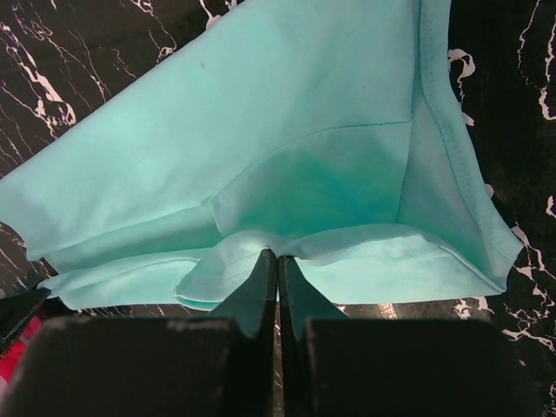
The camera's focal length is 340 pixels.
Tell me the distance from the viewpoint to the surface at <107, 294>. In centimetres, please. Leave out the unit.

47.2

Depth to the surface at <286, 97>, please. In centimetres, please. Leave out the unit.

22.5

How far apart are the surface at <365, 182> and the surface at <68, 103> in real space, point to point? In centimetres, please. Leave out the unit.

27.8

